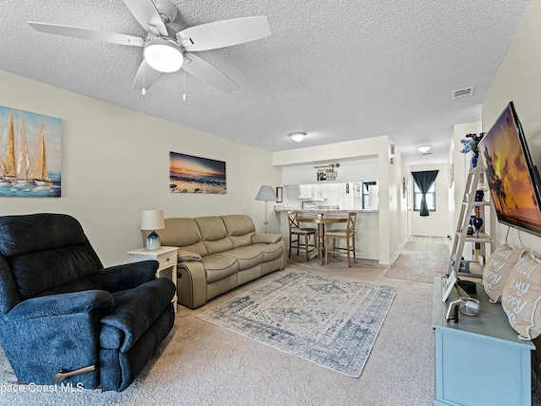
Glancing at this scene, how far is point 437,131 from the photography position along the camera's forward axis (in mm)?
4497

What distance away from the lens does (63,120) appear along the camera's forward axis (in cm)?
264

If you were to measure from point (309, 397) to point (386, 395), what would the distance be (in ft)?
1.56

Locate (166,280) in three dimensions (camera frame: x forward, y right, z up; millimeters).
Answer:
(2243, -914, -676)

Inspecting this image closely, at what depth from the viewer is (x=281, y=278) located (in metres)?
4.04

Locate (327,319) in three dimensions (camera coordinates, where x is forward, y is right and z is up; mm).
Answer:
(2622, 564, -1165)

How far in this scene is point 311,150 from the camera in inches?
221

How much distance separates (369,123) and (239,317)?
10.7 ft

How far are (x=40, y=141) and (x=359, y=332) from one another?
139 inches

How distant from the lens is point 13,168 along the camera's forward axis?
7.50ft

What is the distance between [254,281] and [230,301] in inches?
31.9

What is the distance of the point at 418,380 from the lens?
5.80 feet

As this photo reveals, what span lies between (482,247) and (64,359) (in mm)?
3917

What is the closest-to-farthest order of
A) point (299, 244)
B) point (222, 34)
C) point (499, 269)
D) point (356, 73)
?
point (222, 34) < point (499, 269) < point (356, 73) < point (299, 244)

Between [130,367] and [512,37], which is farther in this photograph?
[512,37]

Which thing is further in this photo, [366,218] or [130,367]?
[366,218]

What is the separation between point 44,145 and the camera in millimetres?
2476

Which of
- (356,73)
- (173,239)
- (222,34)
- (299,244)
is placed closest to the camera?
(222,34)

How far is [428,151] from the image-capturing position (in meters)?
6.19

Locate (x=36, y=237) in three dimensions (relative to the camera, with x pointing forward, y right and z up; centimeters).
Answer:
(186, -175, -26)

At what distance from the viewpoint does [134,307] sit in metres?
1.68

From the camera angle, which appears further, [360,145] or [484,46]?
[360,145]

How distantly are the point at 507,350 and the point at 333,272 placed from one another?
3056 mm
